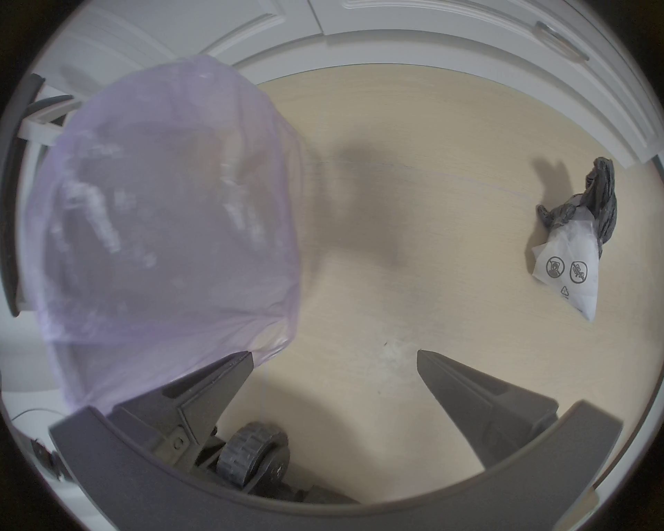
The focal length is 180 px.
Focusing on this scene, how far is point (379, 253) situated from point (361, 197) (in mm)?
79

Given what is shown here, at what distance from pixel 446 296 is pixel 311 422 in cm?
27.8

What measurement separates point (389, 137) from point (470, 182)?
0.13 meters

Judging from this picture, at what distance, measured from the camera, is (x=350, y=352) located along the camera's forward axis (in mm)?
222

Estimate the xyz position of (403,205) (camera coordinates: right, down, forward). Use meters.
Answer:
(0.090, -0.076, 0.211)

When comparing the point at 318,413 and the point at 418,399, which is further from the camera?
the point at 318,413

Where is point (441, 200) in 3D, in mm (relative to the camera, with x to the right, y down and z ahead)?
(138, -82, 197)

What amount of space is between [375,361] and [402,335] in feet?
0.16

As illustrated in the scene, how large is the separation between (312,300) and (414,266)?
14.0cm

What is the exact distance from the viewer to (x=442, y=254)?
7.69 inches

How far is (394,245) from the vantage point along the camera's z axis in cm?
21.3

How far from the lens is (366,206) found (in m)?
0.23

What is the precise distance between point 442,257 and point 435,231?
3.2 cm

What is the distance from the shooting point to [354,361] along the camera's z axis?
219mm

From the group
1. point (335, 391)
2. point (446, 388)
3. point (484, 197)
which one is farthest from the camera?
point (335, 391)

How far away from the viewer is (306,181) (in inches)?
9.96

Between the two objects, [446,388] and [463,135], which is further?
[463,135]

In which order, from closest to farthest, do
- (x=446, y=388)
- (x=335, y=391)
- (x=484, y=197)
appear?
(x=446, y=388) < (x=484, y=197) < (x=335, y=391)

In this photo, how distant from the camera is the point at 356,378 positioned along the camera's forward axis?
0.22 metres

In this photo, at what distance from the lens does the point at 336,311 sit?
0.23 metres

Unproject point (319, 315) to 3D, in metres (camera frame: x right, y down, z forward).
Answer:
(-0.018, 0.068, 0.237)

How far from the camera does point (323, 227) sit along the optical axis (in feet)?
0.79
